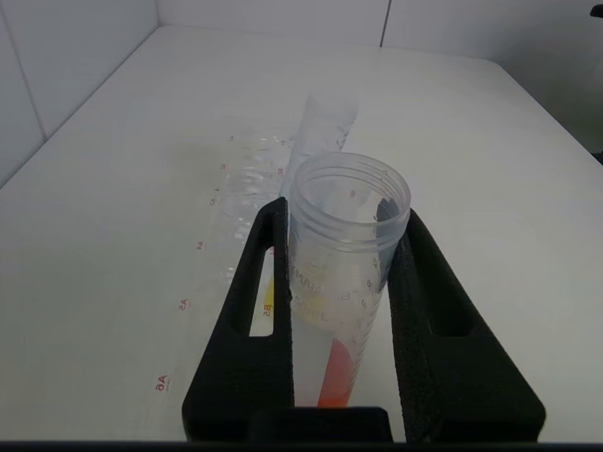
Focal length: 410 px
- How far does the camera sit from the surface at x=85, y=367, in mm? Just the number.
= 232
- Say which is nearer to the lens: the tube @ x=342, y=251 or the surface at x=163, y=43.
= tube @ x=342, y=251
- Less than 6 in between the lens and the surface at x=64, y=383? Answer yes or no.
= no
